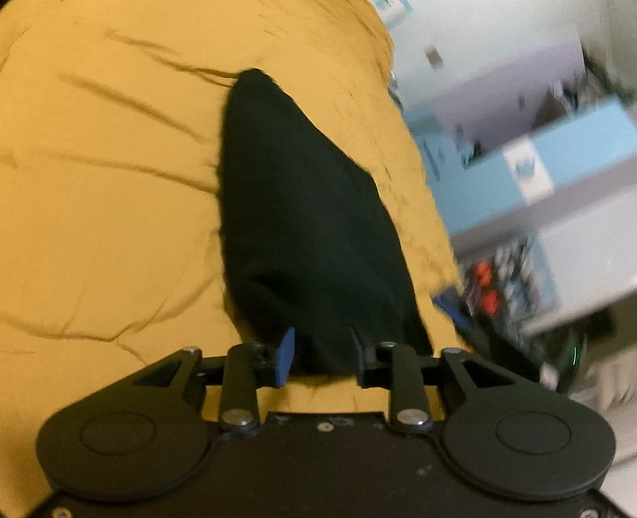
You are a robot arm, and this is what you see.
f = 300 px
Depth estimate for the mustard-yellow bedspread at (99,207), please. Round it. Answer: 17 centimeters.
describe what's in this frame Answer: A black gripper points at a dark piece of cloth lying on wrinkled yellow fabric, with a blurry, cluttered room in the background at right.
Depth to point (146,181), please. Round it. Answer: 21 centimeters.
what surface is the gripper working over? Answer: A wrinkled yellow fabric cover
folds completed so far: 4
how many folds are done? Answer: 4 folds
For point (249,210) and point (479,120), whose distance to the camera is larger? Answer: Point (479,120).
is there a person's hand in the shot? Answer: No, there's no hand in view.
